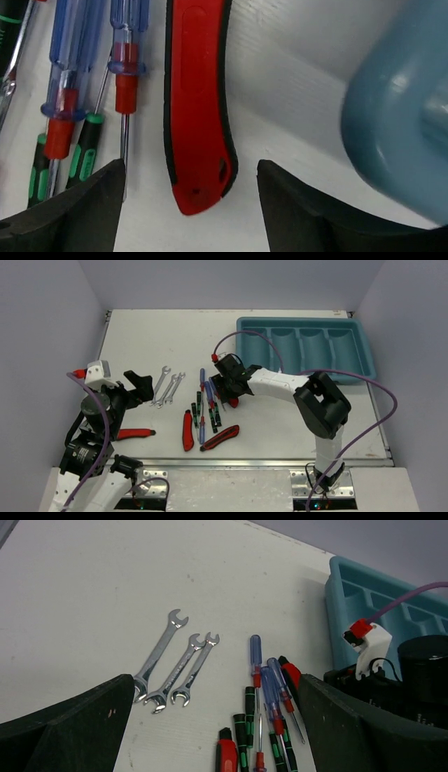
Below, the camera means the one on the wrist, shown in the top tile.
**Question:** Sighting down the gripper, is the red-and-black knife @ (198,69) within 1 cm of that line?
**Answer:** No.

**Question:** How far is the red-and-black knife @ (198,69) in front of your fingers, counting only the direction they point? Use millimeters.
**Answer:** 43 mm.

